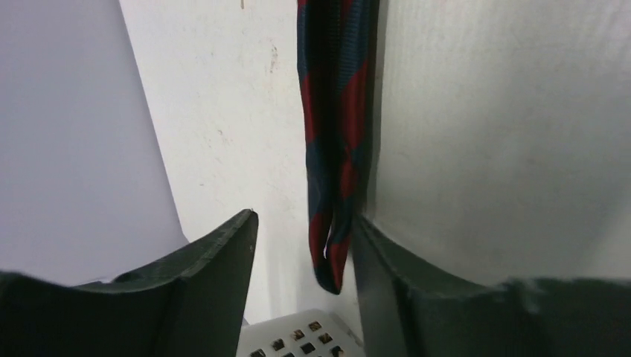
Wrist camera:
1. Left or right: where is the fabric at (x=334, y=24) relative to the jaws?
Right
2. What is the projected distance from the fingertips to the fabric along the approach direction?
4.5 cm
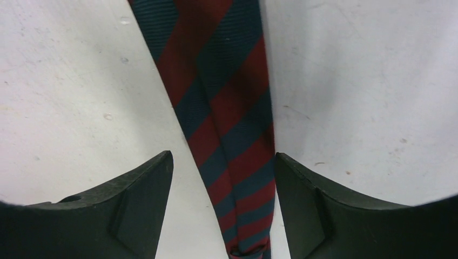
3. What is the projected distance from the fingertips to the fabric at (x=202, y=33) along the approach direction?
2.5 cm
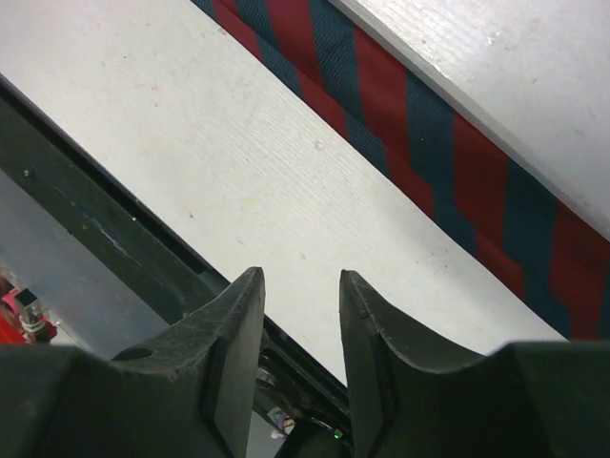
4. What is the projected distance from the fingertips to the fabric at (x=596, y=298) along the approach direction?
0.8 cm
